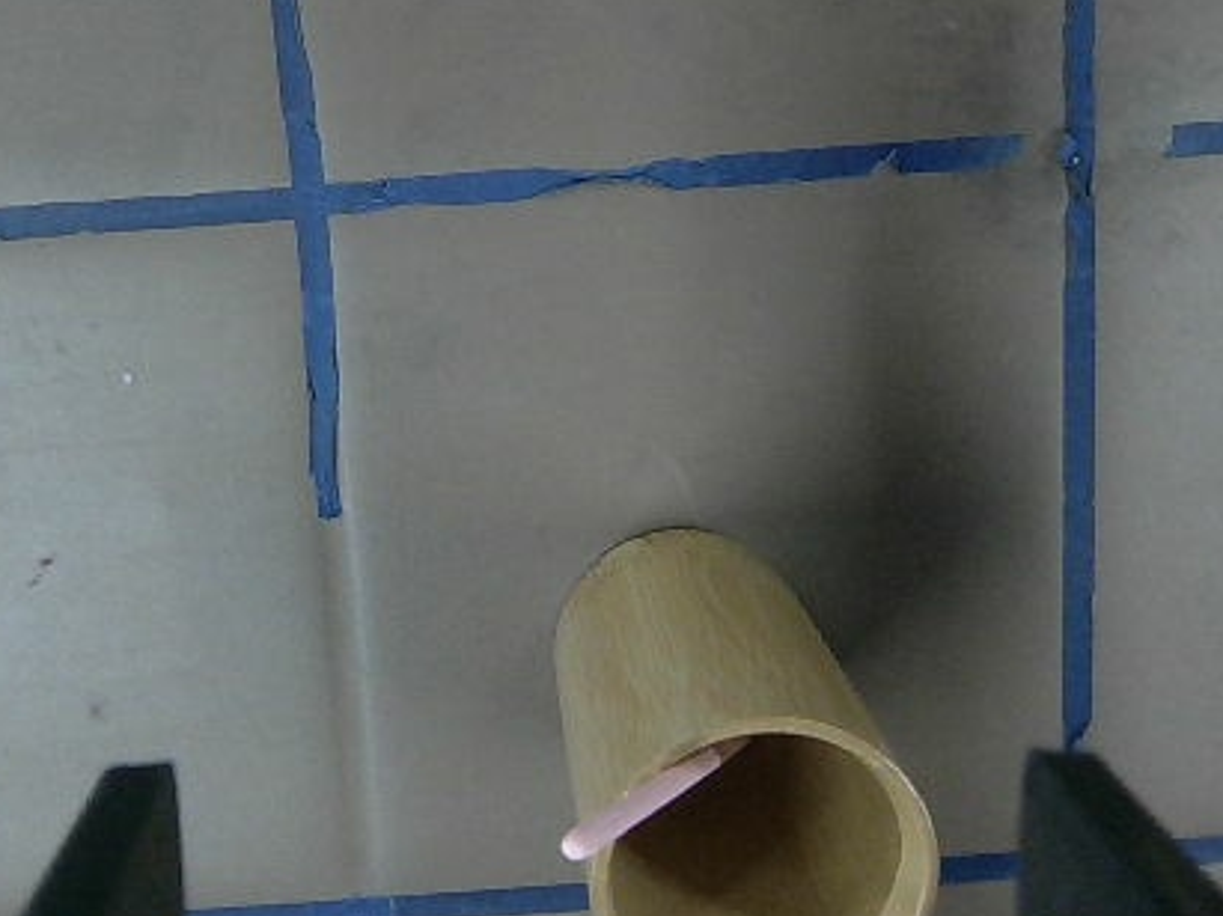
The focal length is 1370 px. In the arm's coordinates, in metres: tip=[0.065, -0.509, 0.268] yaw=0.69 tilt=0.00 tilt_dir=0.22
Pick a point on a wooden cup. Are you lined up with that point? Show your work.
Wooden cup: at (778, 887)
Going straight down, the gripper lands at: (530, 394)
Offset right in the image ~ 0.063 m
Offset up in the image ~ -0.122 m
Image right, in the arm's axes = (cos(yaw), sin(yaw)) = (cos(0.69), sin(0.69)) = (0.771, 0.637)
Image up, in the arm's axes = (-sin(yaw), cos(yaw)) = (-0.637, 0.771)
Move = offset right * image right + offset up * image up = 0.063 * (0.771, 0.637) + (-0.122) * (-0.637, 0.771) = (0.126, -0.054) m
Goal = tip + move = (0.065, -0.509) + (0.126, -0.054) = (0.191, -0.563) m
Length of the move = sqrt(0.126**2 + (-0.054)**2) = 0.137 m
Lined up (within 0.02 m)? 0.137 >= 0.02, so no
